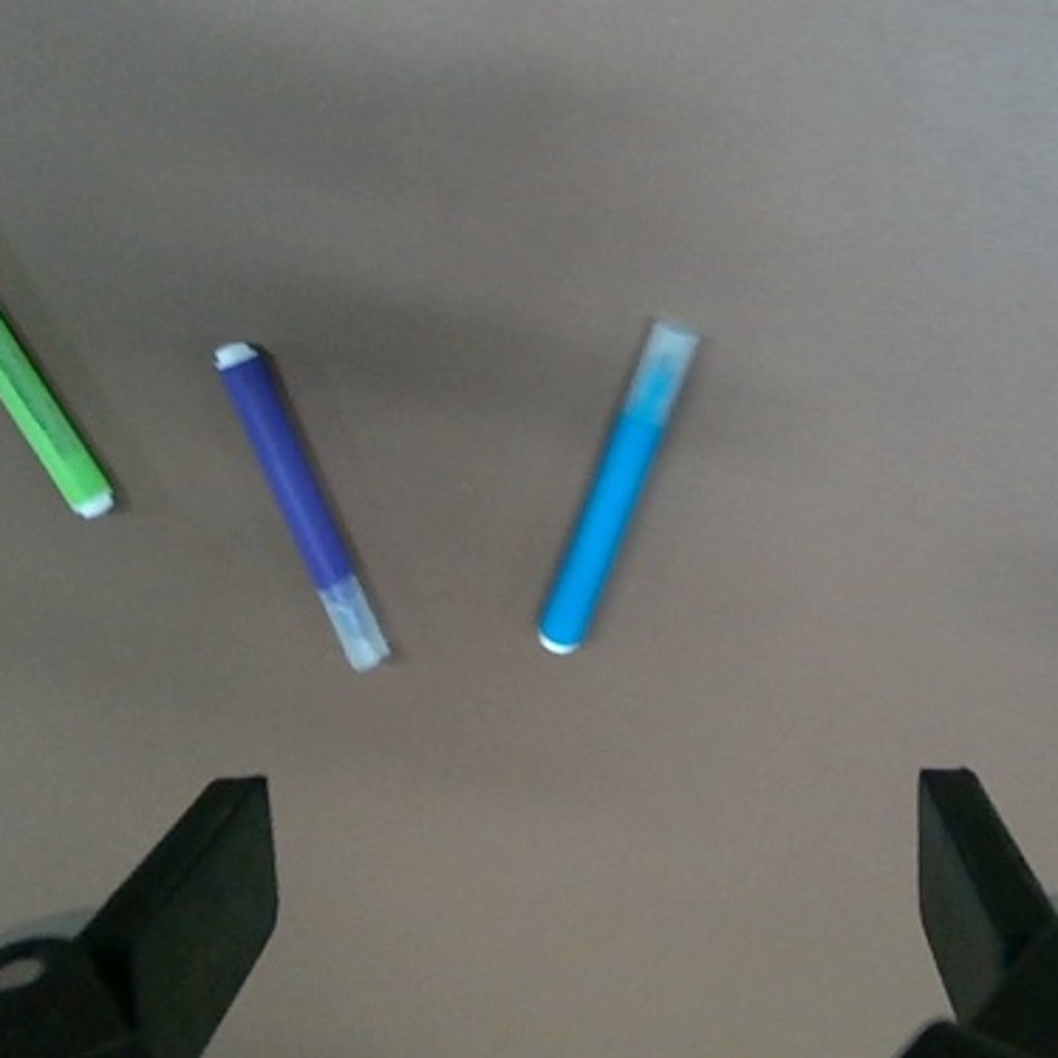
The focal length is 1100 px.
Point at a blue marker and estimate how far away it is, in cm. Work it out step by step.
Pixel: (671, 343)
Endpoints: (554, 652), (678, 324)
Apparent size = sqrt((678 - 554)**2 + (652 - 324)**2) = 351 px
Real size ~ 13.2 cm
Depth = focal length * real size / apparent size = 1100 * 13.2 / 351 = 41.4 cm
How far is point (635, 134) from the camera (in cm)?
36.8
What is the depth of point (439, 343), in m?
0.396
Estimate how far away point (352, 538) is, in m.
0.421
